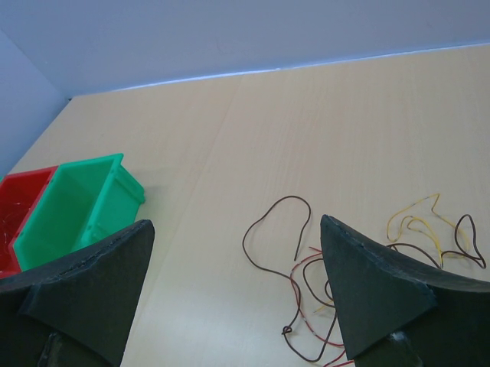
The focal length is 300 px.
Tell me how far the end effector's fingertips are from the green bin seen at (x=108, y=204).
Answer: roughly 30.1 cm
